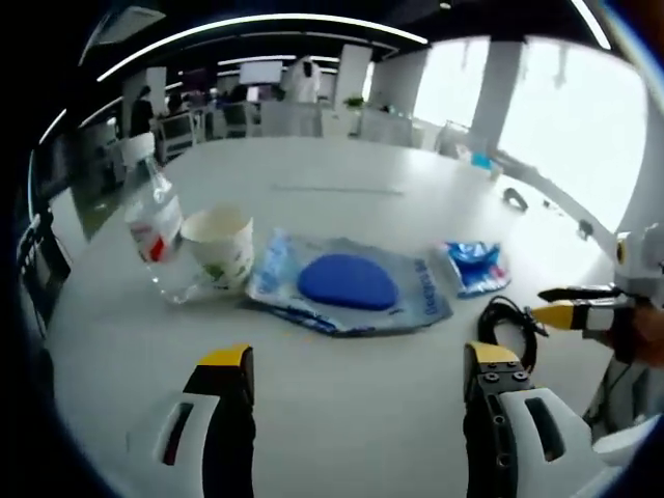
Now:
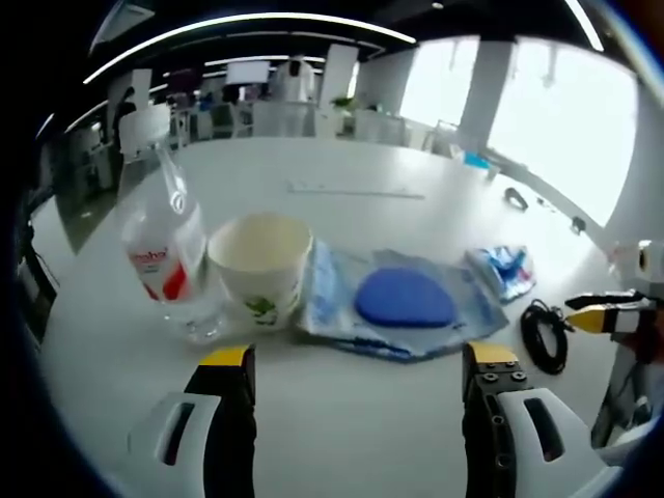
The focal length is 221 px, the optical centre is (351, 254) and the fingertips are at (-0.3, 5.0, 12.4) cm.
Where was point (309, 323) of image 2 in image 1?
[253, 290]
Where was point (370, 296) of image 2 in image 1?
[313, 276]
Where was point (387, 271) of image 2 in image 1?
[334, 256]
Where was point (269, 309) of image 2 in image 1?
[220, 275]
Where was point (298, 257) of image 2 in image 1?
[235, 234]
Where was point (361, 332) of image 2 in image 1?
[295, 303]
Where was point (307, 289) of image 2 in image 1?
[257, 266]
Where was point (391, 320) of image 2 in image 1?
[326, 297]
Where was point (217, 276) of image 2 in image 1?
[187, 248]
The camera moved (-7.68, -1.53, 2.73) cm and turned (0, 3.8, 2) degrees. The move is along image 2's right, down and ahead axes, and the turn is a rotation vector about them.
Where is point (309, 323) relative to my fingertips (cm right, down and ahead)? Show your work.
Same point in image 1: (253, 290)
Lens distortion: too large to triangulate
Depth: about 16.9 cm
Right of the camera: about -3.4 cm
Down from the camera: about 5.6 cm
Offset = (right, down, depth) - fingertips = (-3.4, 5.6, 16.9) - (-0.3, 5.0, 12.4) = (-3.1, 0.6, 4.5) cm
Between the fingers? no
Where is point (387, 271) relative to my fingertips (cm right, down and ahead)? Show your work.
Same point in image 1: (334, 256)
Lens distortion: small
Without the rotation = (334, 256) rotated by (0, -3.8, -2) degrees = (319, 257)
Shift in x = 319 - 387 = -68 px
Pixels from centre = 319 - 351 = -32 px
Depth = (focal length * move right - pixels from centre * move ahead) / shift = (221 * (-7.68) - (-32) * 2.73) / (-68) = (-1697.28 - (-87.36)) / (-68) = -1609.92 / (-68) = 23.7 cm
Right of the camera = (x - centre x) * depth / focal length = (387 - 351) * 23.7 / 221 = 3.9 cm
Down from the camera = (y - centre y) * depth / focal length = (271 - 254) * 23.7 / 221 = 1.8 cm
Offset = (right, down, depth) - fingertips = (3.9, 1.8, 23.7) - (-0.3, 5.0, 12.4) = (4.2, -3.2, 11.3) cm
Between the fingers? no
